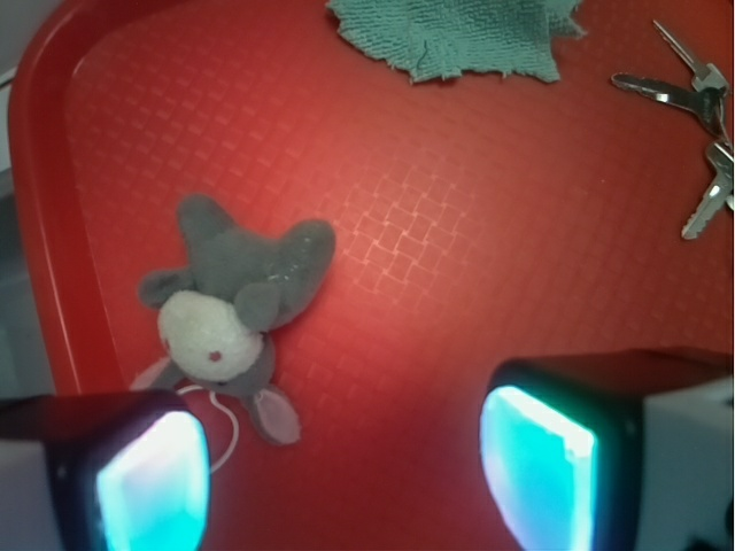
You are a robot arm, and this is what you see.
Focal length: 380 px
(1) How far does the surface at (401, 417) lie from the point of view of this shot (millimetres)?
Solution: 145 millimetres
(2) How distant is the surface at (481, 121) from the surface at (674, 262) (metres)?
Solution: 0.100 metres
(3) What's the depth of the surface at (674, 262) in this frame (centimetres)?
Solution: 14.7 centimetres
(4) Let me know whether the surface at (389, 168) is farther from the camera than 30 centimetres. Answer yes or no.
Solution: No
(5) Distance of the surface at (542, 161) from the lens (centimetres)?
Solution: 15.1 centimetres
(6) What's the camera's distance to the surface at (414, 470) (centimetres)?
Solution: 14.3 centimetres
